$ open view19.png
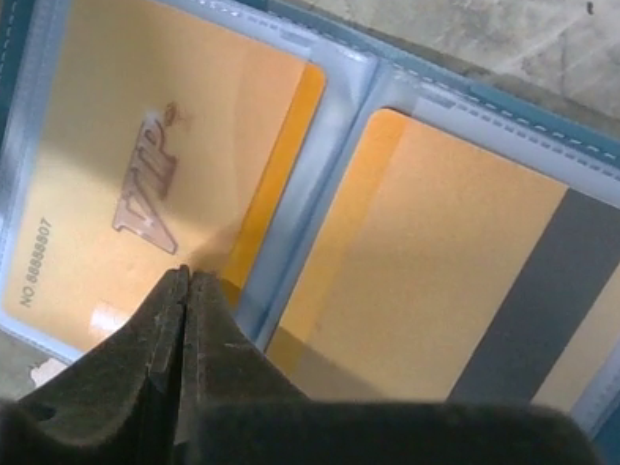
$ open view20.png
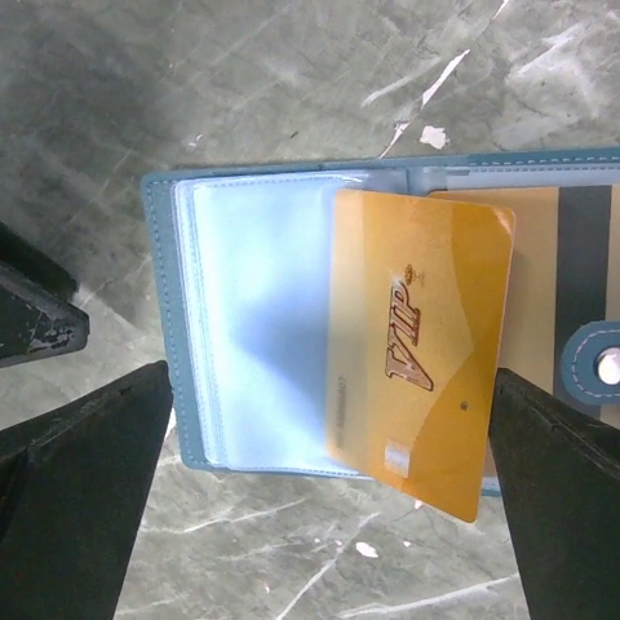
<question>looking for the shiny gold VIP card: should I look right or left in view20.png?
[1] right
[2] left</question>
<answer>1</answer>
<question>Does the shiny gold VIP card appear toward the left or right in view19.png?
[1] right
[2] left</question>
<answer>2</answer>
